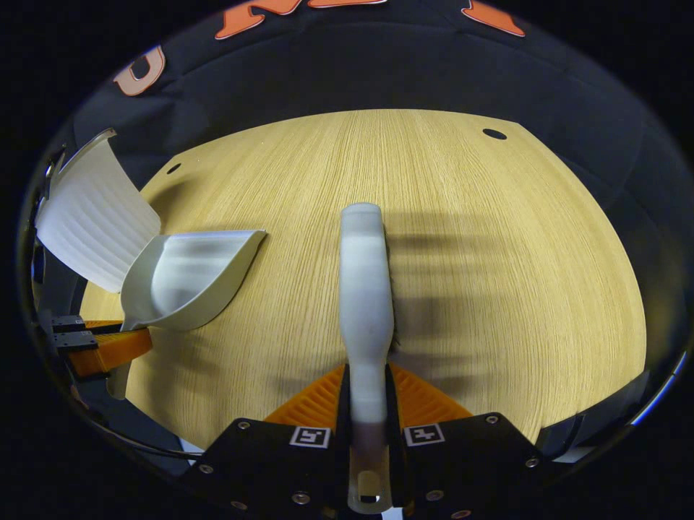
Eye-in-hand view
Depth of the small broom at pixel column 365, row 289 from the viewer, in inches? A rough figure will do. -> Approximately 6 in.
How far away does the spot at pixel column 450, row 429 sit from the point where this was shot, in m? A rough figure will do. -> The spot at pixel column 450, row 429 sits about 0.06 m away.
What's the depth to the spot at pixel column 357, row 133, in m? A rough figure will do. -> It's about 0.34 m away.
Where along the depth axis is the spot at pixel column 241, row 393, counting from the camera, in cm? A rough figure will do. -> 15 cm, roughly.
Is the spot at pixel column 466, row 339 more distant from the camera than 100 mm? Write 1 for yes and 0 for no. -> 1
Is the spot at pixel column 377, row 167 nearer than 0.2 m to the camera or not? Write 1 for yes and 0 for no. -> 0
